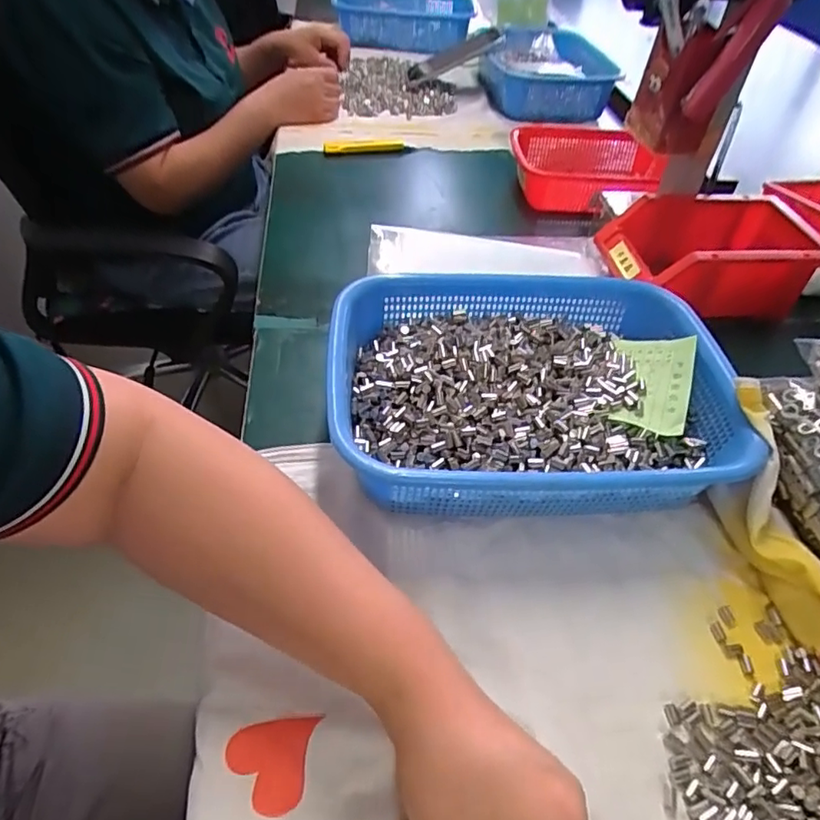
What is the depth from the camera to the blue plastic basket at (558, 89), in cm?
97.0
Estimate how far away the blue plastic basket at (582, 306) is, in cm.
42.9
